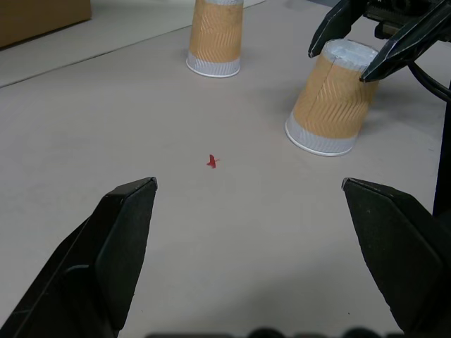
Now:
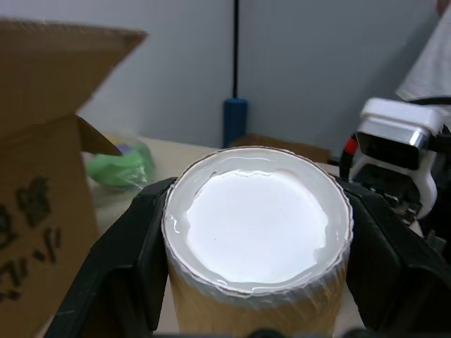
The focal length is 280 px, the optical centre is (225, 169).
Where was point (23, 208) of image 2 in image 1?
out of view
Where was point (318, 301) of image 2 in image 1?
on the gripper
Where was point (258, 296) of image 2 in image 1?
moved
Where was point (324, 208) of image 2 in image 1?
moved
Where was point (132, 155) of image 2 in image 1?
out of view
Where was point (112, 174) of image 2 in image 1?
out of view
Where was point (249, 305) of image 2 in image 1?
moved
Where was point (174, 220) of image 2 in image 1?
moved
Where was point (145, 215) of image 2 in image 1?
on the gripper
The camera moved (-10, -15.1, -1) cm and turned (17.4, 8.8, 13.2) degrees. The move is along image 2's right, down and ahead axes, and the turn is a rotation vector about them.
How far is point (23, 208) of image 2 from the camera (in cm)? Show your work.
Match in image 1: out of view, so can't triangulate
Depth by eye ≈ 25.8 cm
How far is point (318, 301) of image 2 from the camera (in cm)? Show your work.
Match in image 1: it moves with the camera, so can't triangulate
Depth by eye ≈ 6.3 cm
